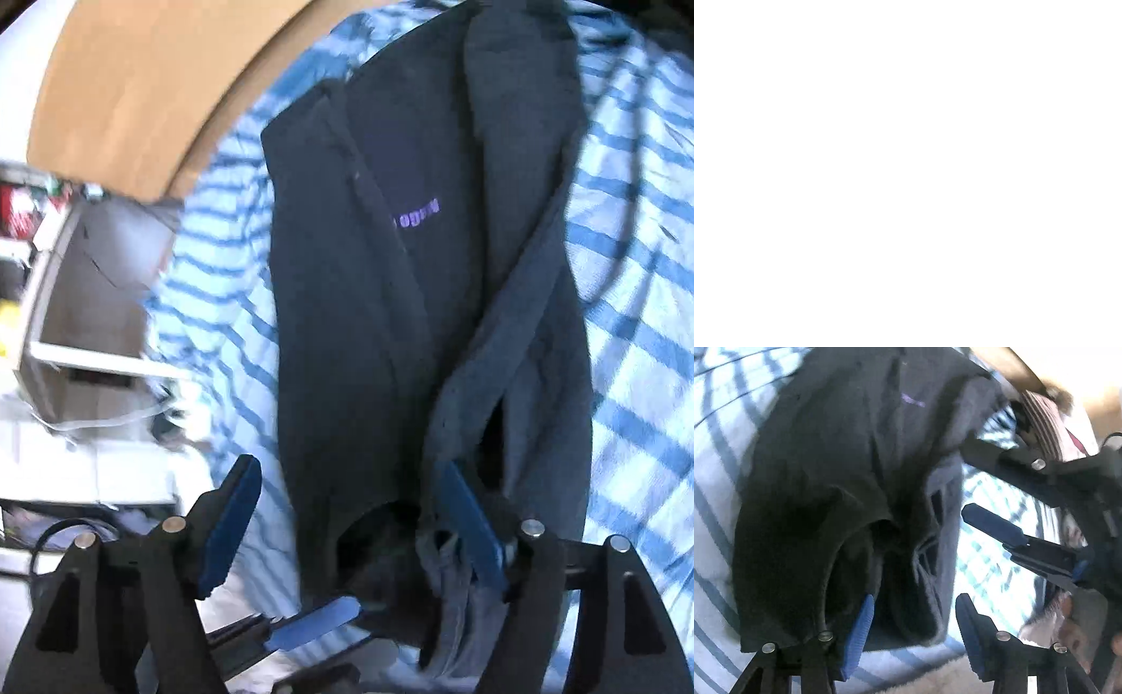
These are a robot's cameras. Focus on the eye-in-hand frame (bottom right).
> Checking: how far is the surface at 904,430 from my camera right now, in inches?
Maybe 9.2 in.
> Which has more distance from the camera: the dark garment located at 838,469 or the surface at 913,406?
The surface at 913,406 is more distant.
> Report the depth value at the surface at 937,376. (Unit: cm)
Its depth is about 28.3 cm.
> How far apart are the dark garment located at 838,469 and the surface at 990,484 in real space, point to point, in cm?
Close to 25.1 cm.
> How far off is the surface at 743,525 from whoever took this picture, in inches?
Looks like 5.5 in.
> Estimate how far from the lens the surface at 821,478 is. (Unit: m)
Depth: 0.182 m.
